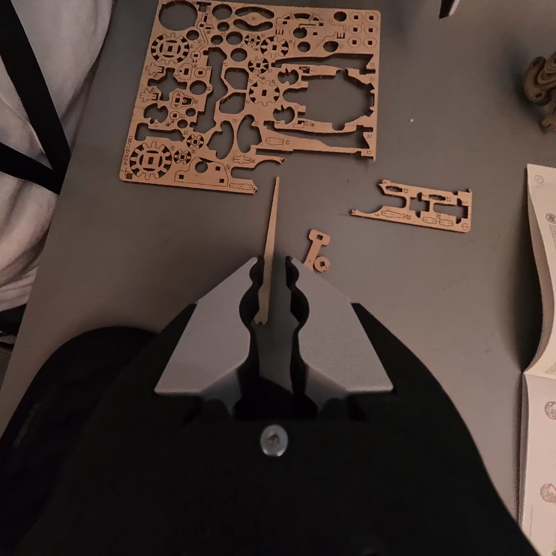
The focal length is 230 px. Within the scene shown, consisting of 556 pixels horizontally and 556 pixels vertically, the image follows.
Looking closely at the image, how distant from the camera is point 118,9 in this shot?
0.630 feet

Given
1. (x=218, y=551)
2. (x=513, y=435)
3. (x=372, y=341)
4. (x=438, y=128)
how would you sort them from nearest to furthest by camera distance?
(x=218, y=551)
(x=372, y=341)
(x=513, y=435)
(x=438, y=128)

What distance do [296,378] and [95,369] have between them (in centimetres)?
12.3

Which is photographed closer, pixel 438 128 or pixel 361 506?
pixel 361 506

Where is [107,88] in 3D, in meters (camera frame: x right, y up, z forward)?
(-0.132, 0.147, 0.181)

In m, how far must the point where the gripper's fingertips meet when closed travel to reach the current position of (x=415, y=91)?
0.175

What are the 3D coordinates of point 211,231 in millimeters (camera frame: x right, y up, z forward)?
(-47, 33, 164)

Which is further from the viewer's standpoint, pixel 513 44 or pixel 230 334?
pixel 513 44

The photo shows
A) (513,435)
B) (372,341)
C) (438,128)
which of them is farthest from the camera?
(438,128)

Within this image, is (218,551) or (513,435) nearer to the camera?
(218,551)

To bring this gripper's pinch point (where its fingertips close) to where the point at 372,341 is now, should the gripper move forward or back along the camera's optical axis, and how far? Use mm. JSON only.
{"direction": "back", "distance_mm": 75}

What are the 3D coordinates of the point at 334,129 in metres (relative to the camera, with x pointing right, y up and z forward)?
(0.043, 0.113, 0.177)

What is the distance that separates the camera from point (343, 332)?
82 mm

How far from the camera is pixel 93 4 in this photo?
175 mm

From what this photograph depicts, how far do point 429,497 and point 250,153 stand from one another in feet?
0.618

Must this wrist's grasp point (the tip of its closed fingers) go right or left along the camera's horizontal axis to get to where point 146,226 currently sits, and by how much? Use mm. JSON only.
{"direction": "left", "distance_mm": 91}

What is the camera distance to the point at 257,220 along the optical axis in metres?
0.166

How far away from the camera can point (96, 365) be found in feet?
0.431

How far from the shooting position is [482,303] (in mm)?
158

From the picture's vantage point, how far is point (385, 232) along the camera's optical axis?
0.165 metres

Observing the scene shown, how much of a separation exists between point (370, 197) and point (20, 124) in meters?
0.239

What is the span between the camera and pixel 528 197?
16.8 centimetres

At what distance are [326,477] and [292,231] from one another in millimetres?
140

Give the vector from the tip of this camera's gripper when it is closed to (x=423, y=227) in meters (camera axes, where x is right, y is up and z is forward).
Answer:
(0.105, 0.023, 0.013)

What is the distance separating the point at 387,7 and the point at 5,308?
0.416 metres

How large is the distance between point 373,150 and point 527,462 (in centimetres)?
22.0

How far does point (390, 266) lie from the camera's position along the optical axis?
16.2cm
